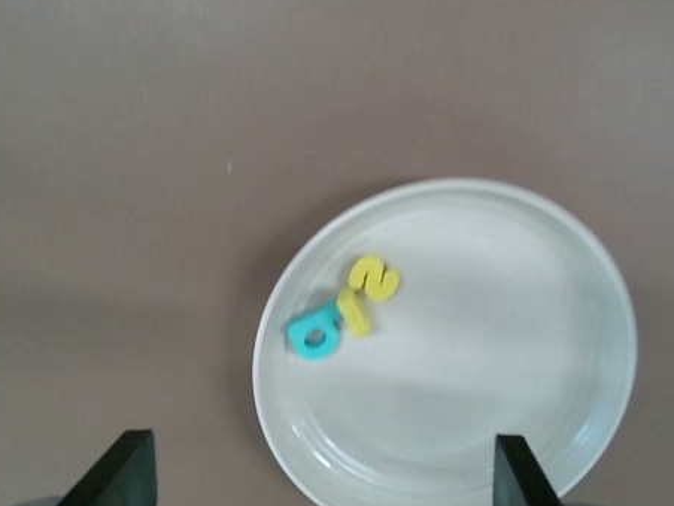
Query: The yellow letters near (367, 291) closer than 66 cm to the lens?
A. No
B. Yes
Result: B.
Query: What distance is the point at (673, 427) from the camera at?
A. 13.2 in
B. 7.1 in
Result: A.
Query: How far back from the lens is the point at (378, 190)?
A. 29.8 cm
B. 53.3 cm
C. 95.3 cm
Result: A.
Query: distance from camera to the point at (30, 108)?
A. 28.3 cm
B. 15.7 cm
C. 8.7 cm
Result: A.
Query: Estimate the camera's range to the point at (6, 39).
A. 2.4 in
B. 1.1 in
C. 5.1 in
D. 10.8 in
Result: D.
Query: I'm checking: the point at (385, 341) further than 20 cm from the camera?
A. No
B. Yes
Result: B.
